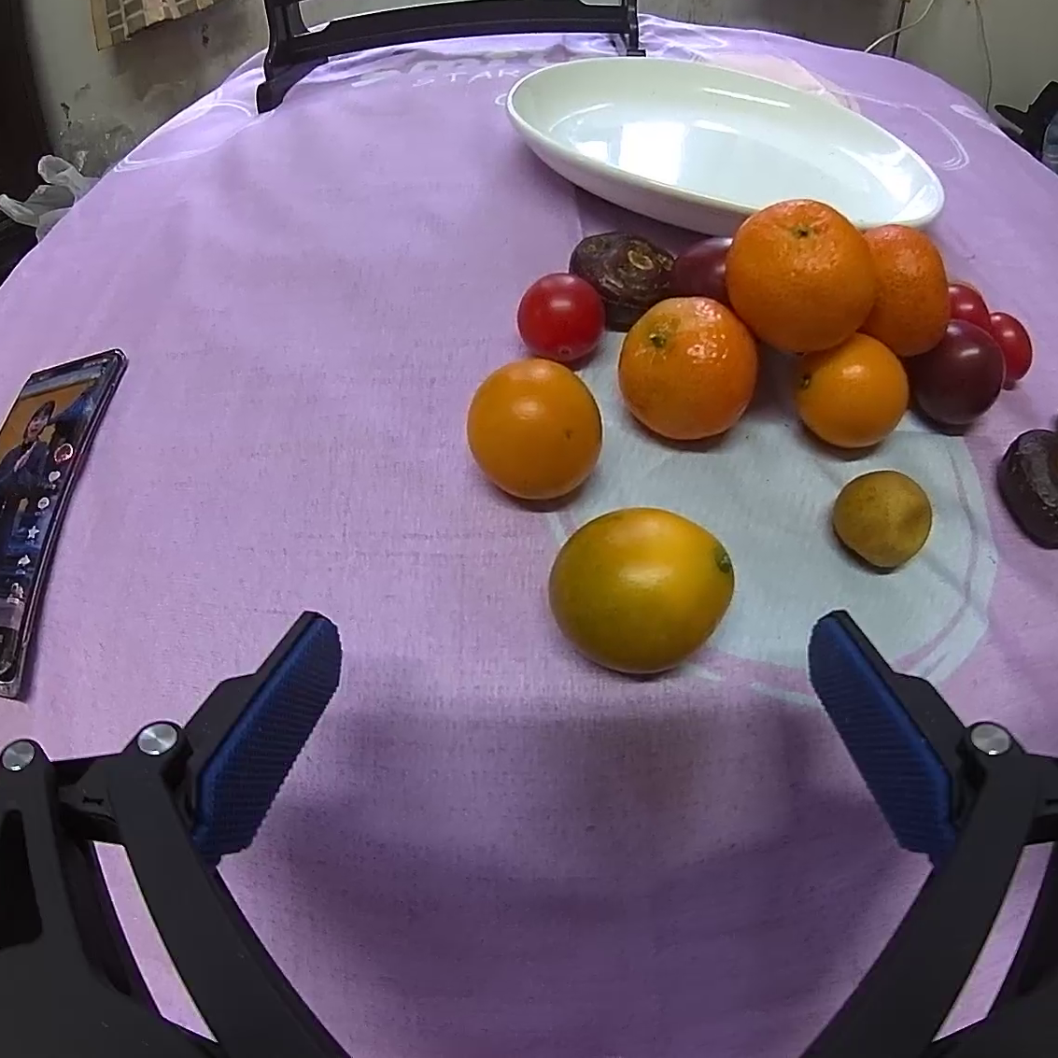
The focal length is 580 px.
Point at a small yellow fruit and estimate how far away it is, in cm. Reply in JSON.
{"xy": [641, 584], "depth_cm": 11.2}
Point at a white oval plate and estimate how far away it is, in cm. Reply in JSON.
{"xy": [677, 141], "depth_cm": 30.6}
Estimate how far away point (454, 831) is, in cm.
11.0
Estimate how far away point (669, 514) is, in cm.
12.3
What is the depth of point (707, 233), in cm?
22.6
